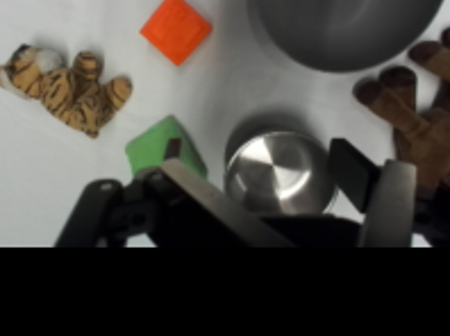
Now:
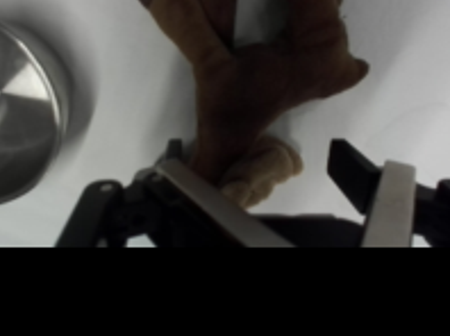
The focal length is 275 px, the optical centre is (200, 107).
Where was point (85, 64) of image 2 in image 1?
[319, 138]
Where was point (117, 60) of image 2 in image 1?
[337, 132]
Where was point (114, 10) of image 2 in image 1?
[335, 106]
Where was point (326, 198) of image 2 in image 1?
out of view
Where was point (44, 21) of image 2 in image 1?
[296, 121]
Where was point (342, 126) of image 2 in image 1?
out of view
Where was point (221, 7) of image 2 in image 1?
[409, 96]
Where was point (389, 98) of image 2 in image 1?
out of view
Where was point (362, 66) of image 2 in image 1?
out of view
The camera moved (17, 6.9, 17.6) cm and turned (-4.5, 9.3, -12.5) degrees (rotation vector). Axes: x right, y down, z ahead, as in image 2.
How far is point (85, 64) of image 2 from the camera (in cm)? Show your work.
Same point in image 1: (319, 138)
Lens distortion: small
With the camera's turn undone = (319, 138) rotated by (4.5, -9.3, 12.5) degrees = (262, 134)
Disparity in x = 262 - 85 = 177 px
Pixels from centre = 262 - 200 = 62 px
Depth = (focal length × move right - pixels from centre × move ahead) / disparity = (275 × 17 - 62 × 17.6) / 177 = (4675 - 1091.2) / 177 = 3583.8 / 177 = 20.2 cm
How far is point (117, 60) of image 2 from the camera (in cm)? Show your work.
Same point in image 1: (337, 132)
Lens distortion: small
With the camera's turn undone = (337, 132) rotated by (4.5, -9.3, 12.5) degrees = (279, 132)
Disparity in x = 279 - 117 = 162 px
Pixels from centre = 279 - 200 = 79 px
Depth = (focal length × move right - pixels from centre × move ahead) / disparity = (275 × 17 - 79 × 17.6) / 162 = (4675 - 1390.4) / 162 = 3284.6 / 162 = 20.3 cm
